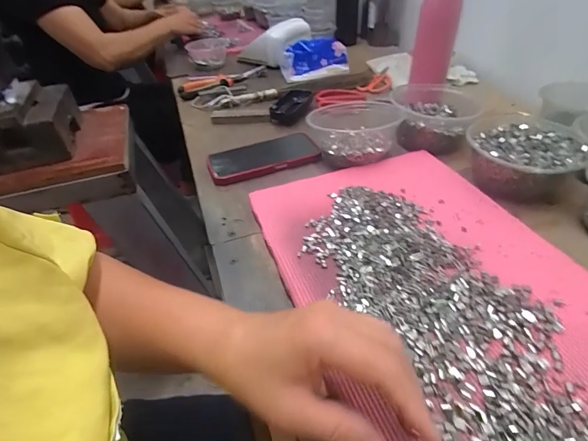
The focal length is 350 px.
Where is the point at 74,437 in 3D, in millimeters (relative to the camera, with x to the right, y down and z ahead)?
(-112, 111, 179)

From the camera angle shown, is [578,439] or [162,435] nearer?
[578,439]

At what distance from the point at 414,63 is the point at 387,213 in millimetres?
379

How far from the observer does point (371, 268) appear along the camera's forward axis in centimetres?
34.1

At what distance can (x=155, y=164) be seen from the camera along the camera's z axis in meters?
0.977

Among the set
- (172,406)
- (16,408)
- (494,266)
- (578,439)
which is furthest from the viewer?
(172,406)

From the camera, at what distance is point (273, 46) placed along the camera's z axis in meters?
0.885

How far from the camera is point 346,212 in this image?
1.336 ft

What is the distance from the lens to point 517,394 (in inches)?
9.83

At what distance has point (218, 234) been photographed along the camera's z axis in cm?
42.4

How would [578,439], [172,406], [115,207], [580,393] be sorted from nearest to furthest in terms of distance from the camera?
1. [578,439]
2. [580,393]
3. [172,406]
4. [115,207]

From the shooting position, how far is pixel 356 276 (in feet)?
1.105

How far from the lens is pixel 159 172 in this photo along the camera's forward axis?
98.1 cm

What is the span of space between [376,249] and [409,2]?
904 mm

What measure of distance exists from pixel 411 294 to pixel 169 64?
1.054m

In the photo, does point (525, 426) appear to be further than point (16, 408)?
Yes

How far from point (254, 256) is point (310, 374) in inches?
8.21

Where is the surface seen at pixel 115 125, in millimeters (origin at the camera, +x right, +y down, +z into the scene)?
(-398, -211, 783)

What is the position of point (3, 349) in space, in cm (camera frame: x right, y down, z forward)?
(-15.5, 6.9, 18.7)

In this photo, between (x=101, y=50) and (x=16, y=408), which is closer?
(x=16, y=408)

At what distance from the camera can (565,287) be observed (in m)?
0.319

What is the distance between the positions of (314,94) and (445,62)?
0.244 meters

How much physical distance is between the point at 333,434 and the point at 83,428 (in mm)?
132
